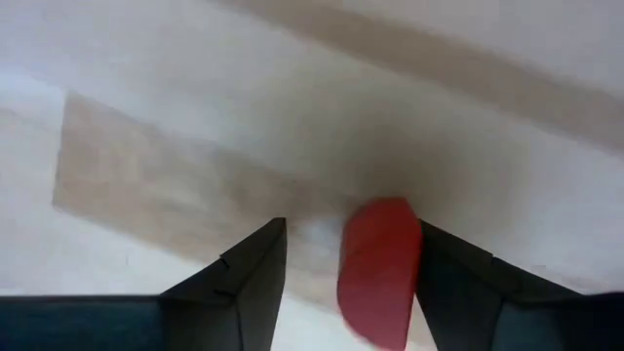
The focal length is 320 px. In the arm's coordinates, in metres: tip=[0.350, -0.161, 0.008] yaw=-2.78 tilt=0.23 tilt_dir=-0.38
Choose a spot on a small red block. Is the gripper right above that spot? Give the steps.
Small red block: at (379, 273)
Going straight down, the gripper lands at: (344, 233)
Gap right in the image ≈ 0.012 m
Gap up in the image ≈ -0.003 m
Image right, in the arm's axes = (cos(yaw), sin(yaw)) = (cos(-2.78), sin(-2.78)) = (-0.935, -0.354)
Image up, in the arm's axes = (-sin(yaw), cos(yaw)) = (0.354, -0.935)
Move = gap right · image right + gap up · image up = 0.012 · (-0.935, -0.354) + (-0.003) · (0.354, -0.935) = (-0.012, -0.001) m
Target = tip + move = (0.350, -0.161) + (-0.012, -0.001) = (0.338, -0.162) m
Length of the move = √((-0.012)² + (-0.001)²) = 0.012 m
Lined up (within 0.02 m)? 0.012 < 0.02, so yes
